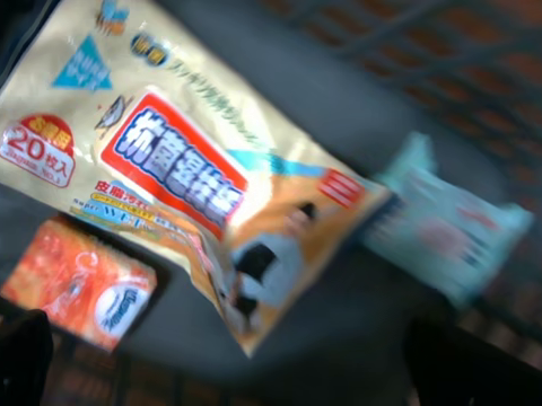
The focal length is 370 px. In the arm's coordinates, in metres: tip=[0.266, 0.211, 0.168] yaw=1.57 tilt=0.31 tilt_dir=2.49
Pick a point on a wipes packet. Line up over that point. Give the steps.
Wipes packet: at (197, 193)
Spot straight below the gripper: (181, 223)
Gap right in the image ~ 0.008 m
Gap up in the image ~ 0.016 m
Image right, in the arm's axes = (cos(yaw), sin(yaw)) = (cos(1.57), sin(1.57)) = (0.001, 1.000)
Image up, in the arm's axes = (-sin(yaw), cos(yaw)) = (-1.000, 0.001)
Move = gap right * image right + gap up * image up = 0.008 * (0.001, 1.000) + 0.016 * (-1.000, 0.001) = (-0.016, 0.008) m
Goal = tip + move = (0.266, 0.211) + (-0.016, 0.008) = (0.250, 0.219) m
Distance to move = sqrt((-0.016)**2 + 0.008**2) = 0.018 m
Lined up before moving (within 0.02 m)? 0.018 < 0.02, so yes
